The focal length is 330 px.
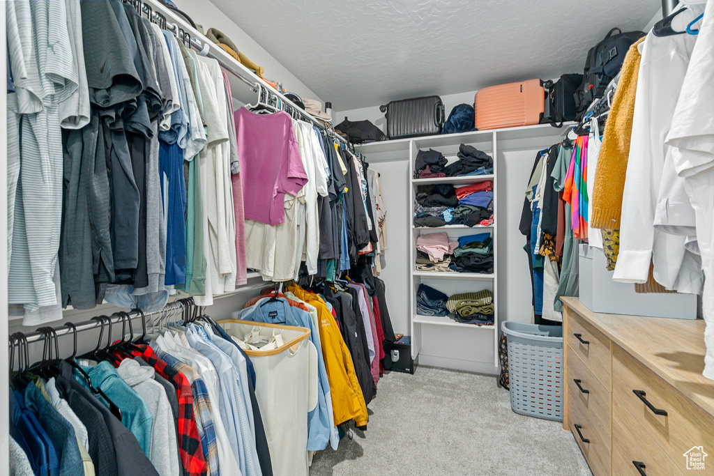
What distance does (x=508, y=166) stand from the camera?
114 inches

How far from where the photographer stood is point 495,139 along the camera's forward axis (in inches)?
102

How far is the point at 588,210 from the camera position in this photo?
1609 millimetres

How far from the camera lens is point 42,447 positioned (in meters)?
0.71

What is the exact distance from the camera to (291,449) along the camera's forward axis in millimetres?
1344

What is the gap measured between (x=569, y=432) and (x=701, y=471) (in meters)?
1.40

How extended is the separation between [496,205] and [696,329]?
147 cm

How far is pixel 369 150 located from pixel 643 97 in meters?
2.37

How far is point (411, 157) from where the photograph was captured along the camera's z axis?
9.26ft

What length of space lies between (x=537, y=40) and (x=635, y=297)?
170cm

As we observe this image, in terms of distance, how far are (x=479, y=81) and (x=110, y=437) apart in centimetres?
310

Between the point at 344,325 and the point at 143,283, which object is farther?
the point at 344,325

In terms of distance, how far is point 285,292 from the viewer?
1962mm

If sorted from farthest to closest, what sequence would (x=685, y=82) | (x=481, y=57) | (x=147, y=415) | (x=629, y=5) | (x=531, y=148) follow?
(x=531, y=148), (x=481, y=57), (x=629, y=5), (x=147, y=415), (x=685, y=82)

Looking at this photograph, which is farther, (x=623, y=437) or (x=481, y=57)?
(x=481, y=57)

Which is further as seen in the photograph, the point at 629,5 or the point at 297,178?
the point at 629,5

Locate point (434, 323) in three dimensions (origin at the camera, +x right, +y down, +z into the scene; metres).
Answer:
(0.65, 0.71, 2.75)

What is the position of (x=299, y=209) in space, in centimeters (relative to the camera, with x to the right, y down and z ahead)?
(-29, -14, 163)

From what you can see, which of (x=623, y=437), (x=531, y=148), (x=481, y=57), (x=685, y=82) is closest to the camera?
(x=685, y=82)

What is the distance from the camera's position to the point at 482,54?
91.7 inches

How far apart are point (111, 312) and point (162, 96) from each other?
899 millimetres

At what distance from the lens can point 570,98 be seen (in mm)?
2383

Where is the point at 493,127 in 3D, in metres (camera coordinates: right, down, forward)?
(1.09, -0.88, 2.63)
